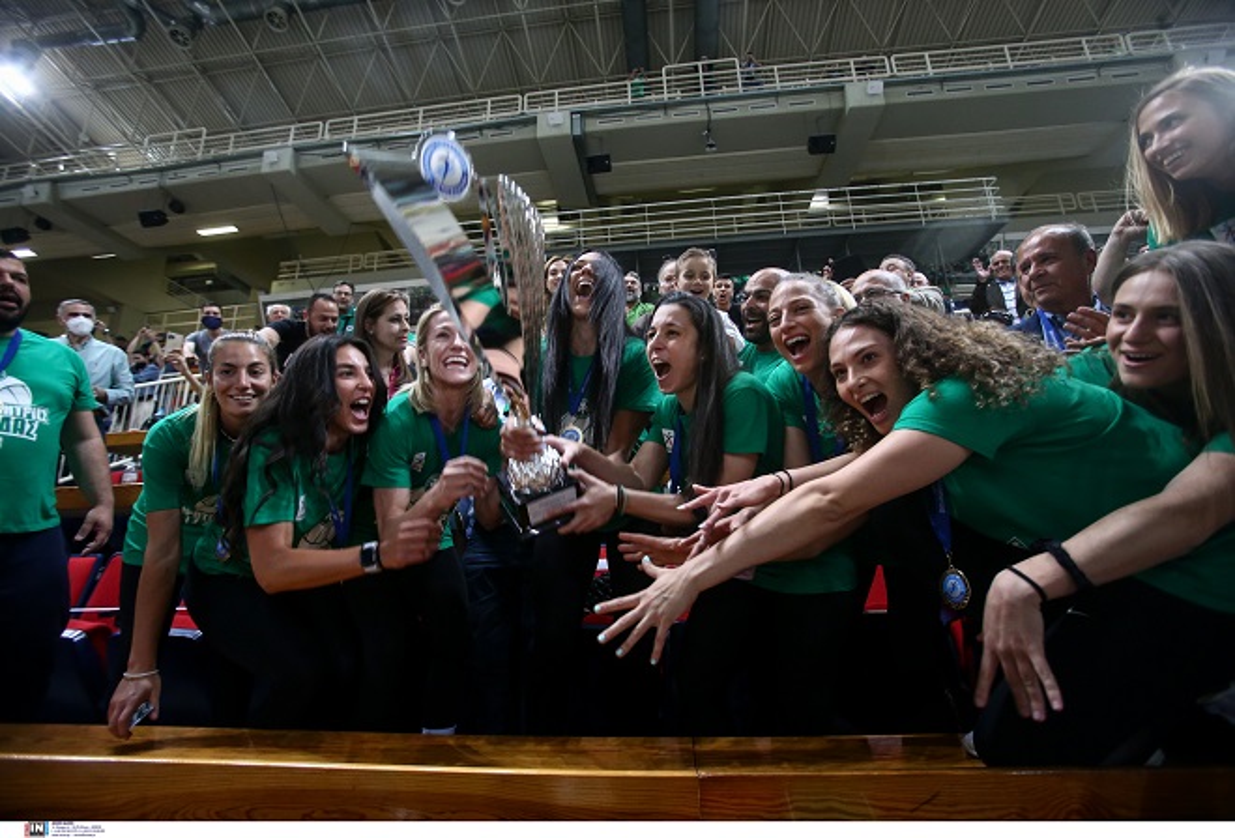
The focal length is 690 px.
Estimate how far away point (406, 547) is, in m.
1.523
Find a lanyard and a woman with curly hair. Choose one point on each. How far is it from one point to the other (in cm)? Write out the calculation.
Lanyard: at (953, 575), depth ≈ 138.2 cm
Woman with curly hair: at (945, 444), depth ≈ 121.1 cm
Offset across the image ≈ 28.7 cm
Depth offset = 138.2 - 121.1 = 17.1 cm
Distance = √(offset across the image² + depth offset²) = √(28.7² + 17.1²) = 33.4 cm
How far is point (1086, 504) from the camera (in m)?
1.252
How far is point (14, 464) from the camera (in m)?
1.855
